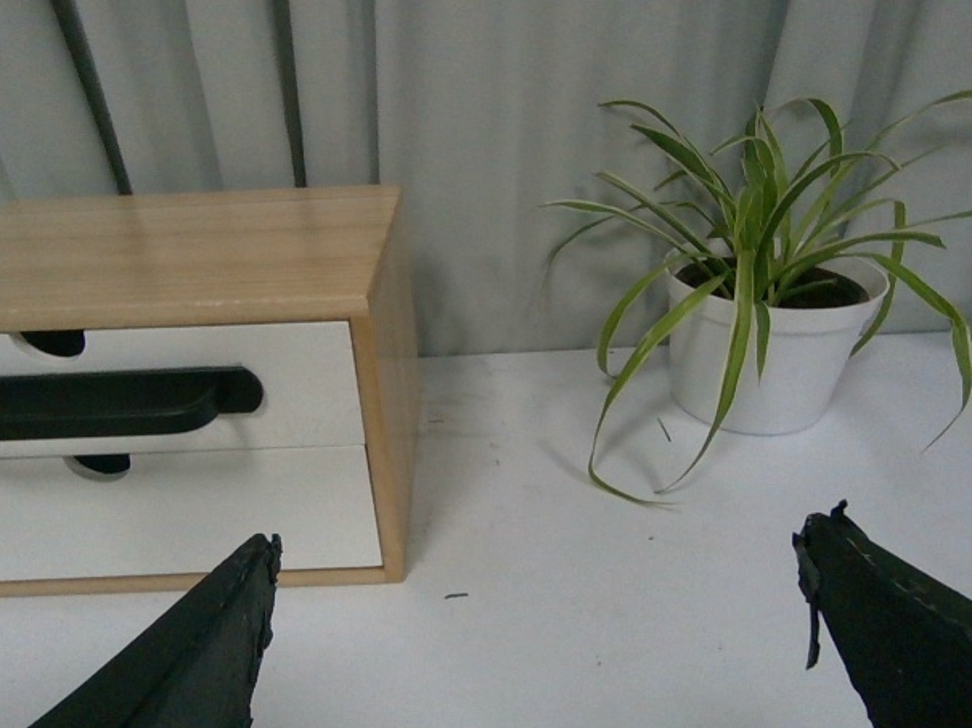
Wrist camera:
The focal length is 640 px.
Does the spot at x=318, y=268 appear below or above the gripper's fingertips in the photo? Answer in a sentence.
In the photo, the spot at x=318, y=268 is above the gripper's fingertips.
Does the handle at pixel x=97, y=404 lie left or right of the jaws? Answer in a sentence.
Relative to my fingers, the handle at pixel x=97, y=404 is on my left.
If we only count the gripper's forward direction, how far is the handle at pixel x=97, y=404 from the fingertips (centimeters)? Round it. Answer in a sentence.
The approach-axis offset between the TCP and the handle at pixel x=97, y=404 is 21 centimeters.
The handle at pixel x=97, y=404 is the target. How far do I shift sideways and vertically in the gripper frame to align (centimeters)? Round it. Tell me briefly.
You'd move 20 centimeters to the left and 10 centimeters down.
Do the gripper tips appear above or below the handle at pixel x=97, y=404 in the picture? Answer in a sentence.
The gripper tips appear below the handle at pixel x=97, y=404 in the picture.
